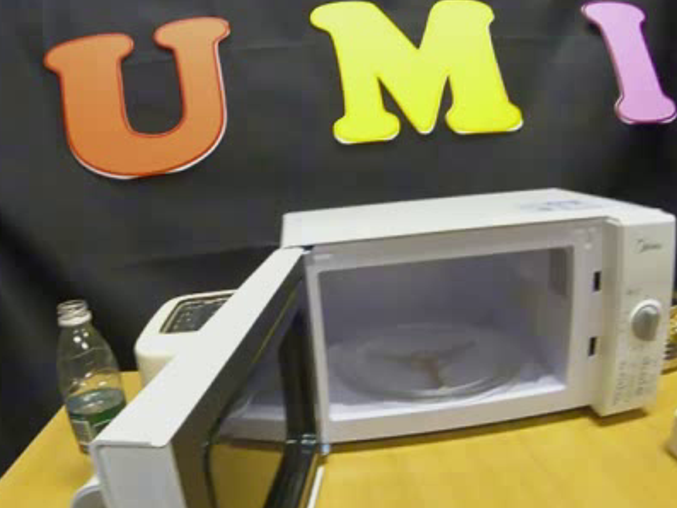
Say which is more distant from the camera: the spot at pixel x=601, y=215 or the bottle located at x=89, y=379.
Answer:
the spot at pixel x=601, y=215
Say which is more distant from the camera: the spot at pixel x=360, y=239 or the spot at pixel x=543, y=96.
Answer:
the spot at pixel x=543, y=96
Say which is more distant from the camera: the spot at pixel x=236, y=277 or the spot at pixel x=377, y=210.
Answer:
the spot at pixel x=236, y=277
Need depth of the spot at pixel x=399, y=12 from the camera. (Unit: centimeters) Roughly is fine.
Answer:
87 cm
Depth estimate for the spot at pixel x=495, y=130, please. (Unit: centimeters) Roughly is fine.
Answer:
92 cm
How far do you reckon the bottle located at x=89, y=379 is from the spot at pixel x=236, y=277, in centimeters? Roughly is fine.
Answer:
44 cm
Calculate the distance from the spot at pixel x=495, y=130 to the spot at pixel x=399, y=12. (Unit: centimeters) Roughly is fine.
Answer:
28 cm
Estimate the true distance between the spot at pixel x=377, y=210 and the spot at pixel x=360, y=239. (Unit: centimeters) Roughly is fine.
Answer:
22 cm
